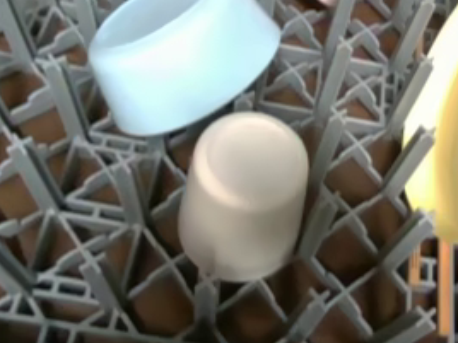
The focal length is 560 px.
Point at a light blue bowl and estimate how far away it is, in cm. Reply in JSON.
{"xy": [183, 46], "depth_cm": 29.0}
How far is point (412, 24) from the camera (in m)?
0.382
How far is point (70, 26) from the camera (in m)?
0.402
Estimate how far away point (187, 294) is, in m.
0.331
